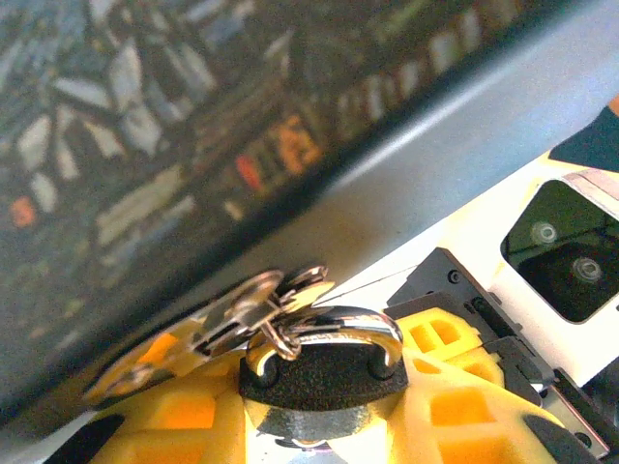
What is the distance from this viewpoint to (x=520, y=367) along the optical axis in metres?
0.14

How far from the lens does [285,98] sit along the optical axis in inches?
1.66

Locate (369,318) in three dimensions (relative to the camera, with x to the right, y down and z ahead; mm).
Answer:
(11, 15, 68)

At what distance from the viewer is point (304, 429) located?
0.07m

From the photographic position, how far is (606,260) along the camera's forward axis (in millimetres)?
128

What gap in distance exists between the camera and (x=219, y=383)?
7.3 cm

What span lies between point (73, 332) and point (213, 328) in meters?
0.02

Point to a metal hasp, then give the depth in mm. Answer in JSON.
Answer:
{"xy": [218, 329], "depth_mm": 62}

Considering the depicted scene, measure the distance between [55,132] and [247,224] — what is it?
22 mm

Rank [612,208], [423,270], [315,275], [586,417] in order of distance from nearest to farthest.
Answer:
1. [315,275]
2. [612,208]
3. [586,417]
4. [423,270]

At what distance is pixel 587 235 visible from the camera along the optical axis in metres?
0.13

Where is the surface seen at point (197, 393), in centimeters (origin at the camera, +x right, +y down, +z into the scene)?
(-2.0, 2.9, 6.9)

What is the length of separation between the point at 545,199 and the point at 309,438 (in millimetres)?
123

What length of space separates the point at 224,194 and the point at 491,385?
6.2 centimetres

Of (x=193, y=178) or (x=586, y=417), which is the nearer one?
(x=193, y=178)

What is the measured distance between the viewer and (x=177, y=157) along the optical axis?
4.2 centimetres

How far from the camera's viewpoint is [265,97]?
42 mm

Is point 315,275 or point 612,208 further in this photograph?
point 612,208
